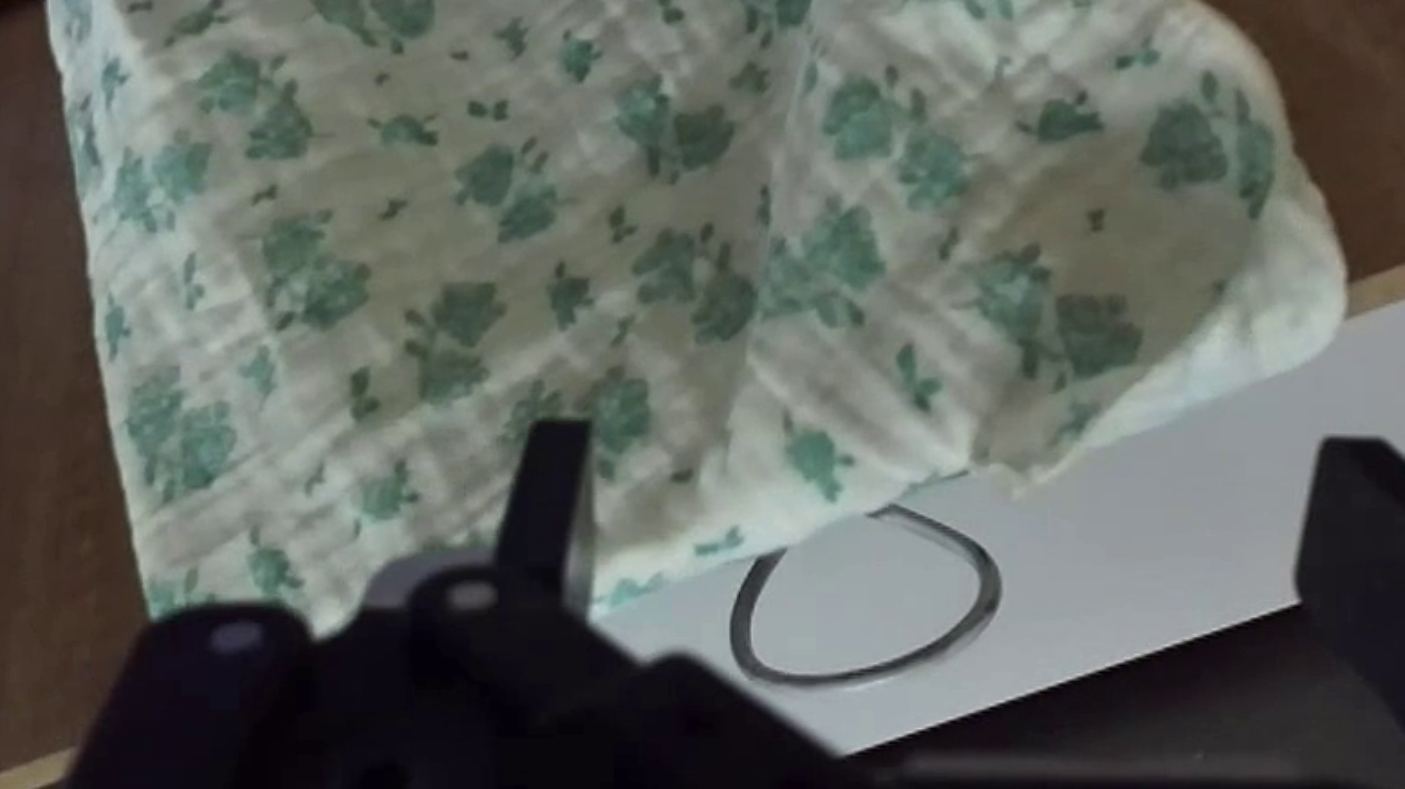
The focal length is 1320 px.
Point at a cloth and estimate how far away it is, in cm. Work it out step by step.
Location: (649, 105)
Edges: (92, 287), (1201, 5)
Size in the image = √((1201 - 92)² + (287 - 5)²) = 1144 px
Actual size ≈ 21.1 cm
Distance = focal length × actual size / size in the image = 1320 × 21.1 / 1144 = 24.3 cm
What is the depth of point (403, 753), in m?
0.114
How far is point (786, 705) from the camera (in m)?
0.596
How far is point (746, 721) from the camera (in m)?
0.092
